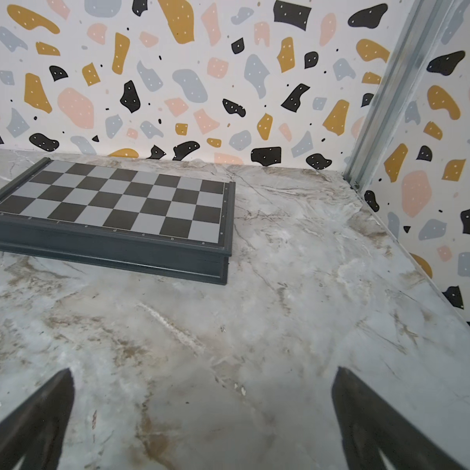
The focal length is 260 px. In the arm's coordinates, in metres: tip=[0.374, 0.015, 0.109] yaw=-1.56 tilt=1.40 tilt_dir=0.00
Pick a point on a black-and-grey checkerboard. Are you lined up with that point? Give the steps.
Black-and-grey checkerboard: at (78, 193)
Spot straight below the gripper: below the picture
Offset right in the picture ≈ -0.136 m
Offset up in the picture ≈ 0.204 m
Picture right, in the arm's axes = (cos(yaw), sin(yaw)) = (cos(-1.56), sin(-1.56)) = (0.011, -1.000)
Picture up, in the arm's axes = (-sin(yaw), cos(yaw)) = (1.000, 0.011)
Move = offset right · picture right + offset up · picture up = -0.136 · (0.011, -1.000) + 0.204 · (1.000, 0.011) = (0.203, 0.138) m
New position = tip + move = (0.374, 0.015) + (0.203, 0.138) = (0.577, 0.153) m
Length of the move = √(0.203² + 0.138²) = 0.245 m
Lined up (within 0.02 m)? 0.245 ≥ 0.02, so no
